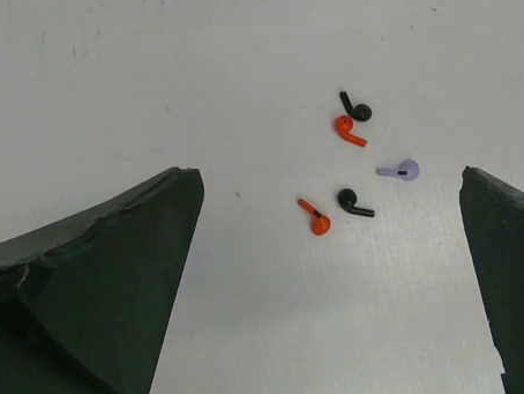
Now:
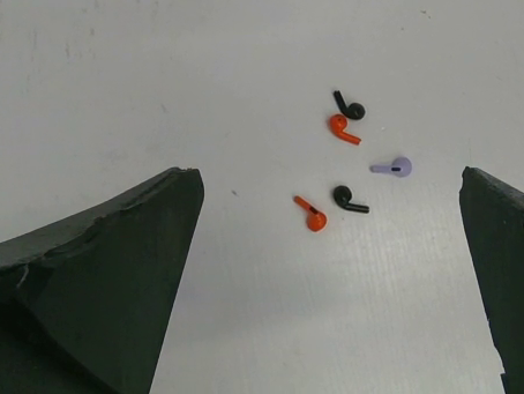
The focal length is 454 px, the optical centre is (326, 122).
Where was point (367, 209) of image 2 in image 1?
[373, 213]
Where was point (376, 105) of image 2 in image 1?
[384, 106]
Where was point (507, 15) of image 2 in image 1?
[522, 13]
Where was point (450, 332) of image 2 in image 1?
[457, 340]
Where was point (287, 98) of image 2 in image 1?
[293, 99]
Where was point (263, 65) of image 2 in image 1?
[269, 65]
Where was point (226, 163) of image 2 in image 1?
[230, 165]
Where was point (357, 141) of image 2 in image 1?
[363, 143]
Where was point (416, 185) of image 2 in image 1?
[423, 189]
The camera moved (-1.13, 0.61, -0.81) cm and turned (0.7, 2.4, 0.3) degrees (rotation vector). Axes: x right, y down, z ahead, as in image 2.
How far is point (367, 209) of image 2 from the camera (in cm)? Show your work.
Match in image 1: (373, 213)
Lens distortion: small
Corrected for the turn = (373, 213) rotated by (-0.7, -2.4, -0.3) degrees = (354, 218)
Shift in x = 354 − 367 = -13 px
Pixels from centre = 354 − 326 = 28 px
Depth = (focal length × move right − pixels from centre × move ahead) ÷ shift = (454 × (-1.13) − 28 × (-0.81)) ÷ (-13) = (-513.02 − (-22.68)) ÷ (-13) = -490.34 ÷ (-13) = 37.7 cm
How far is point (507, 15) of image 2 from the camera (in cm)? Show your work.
Match in image 1: (522, 13)
Lens distortion: small
Corrected for the turn = (522, 13) rotated by (-0.7, -2.4, -0.3) degrees = (499, 20)
Shift in x = 499 − 507 = -8 px, too small to triangulate
Depth ≈ 43.0 cm
